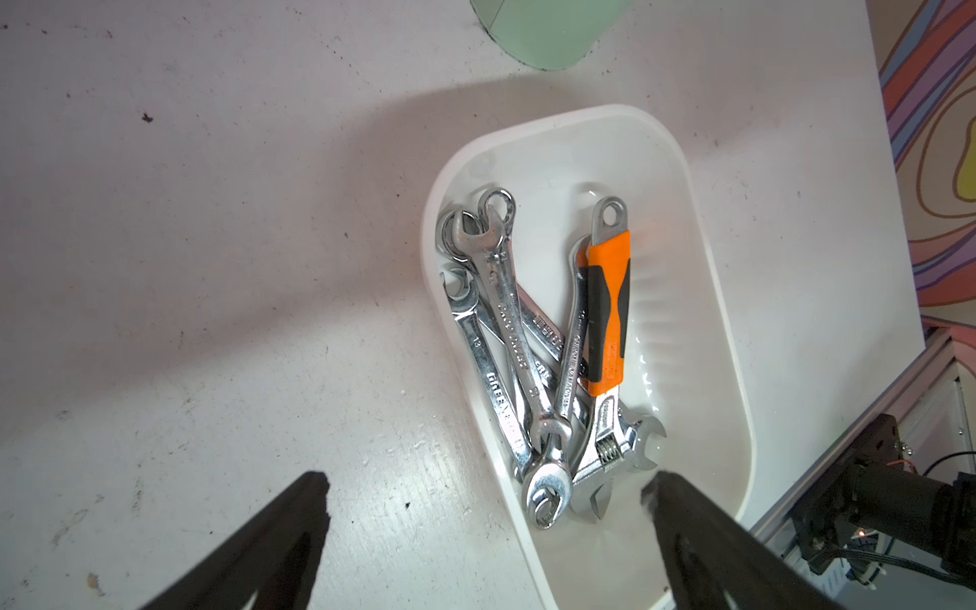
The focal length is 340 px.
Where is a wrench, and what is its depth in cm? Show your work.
Position in the image: (486, 246)
Edges: (478, 203), (541, 449)
Size in pixels = sqrt((541 - 478)**2 + (449 - 203)**2) = 254 px
Actual size ~ 15.2 cm
Depth = focal length * actual size / size in pixels = 340 * 15.2 / 254 = 20.3 cm
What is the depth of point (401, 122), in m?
0.196
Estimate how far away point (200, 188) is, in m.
0.162
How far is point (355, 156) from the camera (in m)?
0.187
